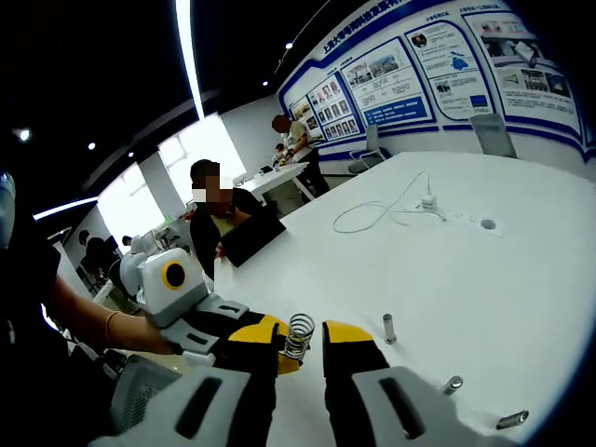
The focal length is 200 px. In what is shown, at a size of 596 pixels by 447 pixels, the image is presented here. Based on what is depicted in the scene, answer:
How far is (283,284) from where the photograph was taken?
17.22 inches

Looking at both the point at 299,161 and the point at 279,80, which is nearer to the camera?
the point at 299,161

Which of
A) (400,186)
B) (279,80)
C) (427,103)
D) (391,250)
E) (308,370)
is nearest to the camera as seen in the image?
(308,370)

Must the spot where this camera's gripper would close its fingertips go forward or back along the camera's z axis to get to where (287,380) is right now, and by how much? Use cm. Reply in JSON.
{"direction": "forward", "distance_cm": 9.8}

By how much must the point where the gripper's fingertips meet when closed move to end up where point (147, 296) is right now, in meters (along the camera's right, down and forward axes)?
(-0.141, -0.003, 0.002)

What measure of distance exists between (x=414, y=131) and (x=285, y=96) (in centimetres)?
333.0

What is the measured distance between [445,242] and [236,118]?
5.044m

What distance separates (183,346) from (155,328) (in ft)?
0.211

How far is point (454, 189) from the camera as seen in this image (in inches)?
17.64

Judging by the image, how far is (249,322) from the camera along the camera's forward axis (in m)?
0.164

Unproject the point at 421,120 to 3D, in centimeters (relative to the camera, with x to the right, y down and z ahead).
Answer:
(137.5, -126.1, 167.7)

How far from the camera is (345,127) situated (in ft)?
9.570

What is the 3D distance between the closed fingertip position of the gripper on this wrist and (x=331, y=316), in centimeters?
20.4

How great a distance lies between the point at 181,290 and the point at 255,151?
4.877m

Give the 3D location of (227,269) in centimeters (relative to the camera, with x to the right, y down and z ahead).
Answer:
(-25.3, 13.4, 63.1)

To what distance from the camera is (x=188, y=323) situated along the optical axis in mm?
151

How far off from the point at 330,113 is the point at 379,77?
4.527 feet

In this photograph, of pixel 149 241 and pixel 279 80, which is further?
pixel 279 80

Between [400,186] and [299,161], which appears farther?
[299,161]

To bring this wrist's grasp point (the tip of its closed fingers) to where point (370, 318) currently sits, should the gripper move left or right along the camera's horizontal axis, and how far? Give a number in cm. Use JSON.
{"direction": "right", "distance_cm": 10.2}

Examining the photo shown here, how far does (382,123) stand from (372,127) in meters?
0.159

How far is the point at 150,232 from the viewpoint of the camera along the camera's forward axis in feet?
9.825

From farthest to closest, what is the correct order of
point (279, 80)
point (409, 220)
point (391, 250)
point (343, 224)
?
point (279, 80)
point (343, 224)
point (409, 220)
point (391, 250)

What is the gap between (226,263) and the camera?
0.679 meters

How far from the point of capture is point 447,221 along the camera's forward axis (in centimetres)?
36.3

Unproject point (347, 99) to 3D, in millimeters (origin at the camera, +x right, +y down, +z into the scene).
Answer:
(708, -2007, 2449)

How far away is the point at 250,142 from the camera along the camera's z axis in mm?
4365
